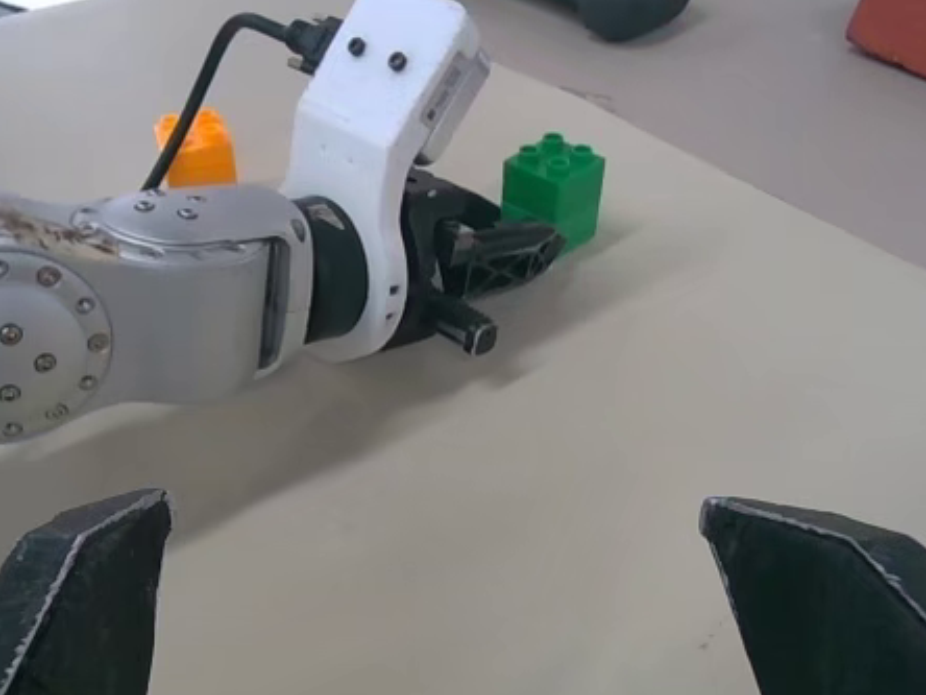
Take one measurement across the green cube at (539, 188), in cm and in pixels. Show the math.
Physical size: about 4.0 cm
Edges: (503, 183), (598, 197)
Size in pixels = sqrt((598 - 503)^2 + (197 - 183)^2) = 96 px
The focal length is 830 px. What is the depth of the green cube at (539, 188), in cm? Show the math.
Distance = focal length * physical size / size in pixels = 830 * 4.0 / 96 = 34.6 cm
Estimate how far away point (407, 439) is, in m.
0.275
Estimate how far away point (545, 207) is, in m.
0.339
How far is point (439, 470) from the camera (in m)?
0.265
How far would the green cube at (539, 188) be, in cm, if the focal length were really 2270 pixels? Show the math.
Distance = focal length * physical size / size in pixels = 2270 * 4.0 / 96 = 94.6 cm
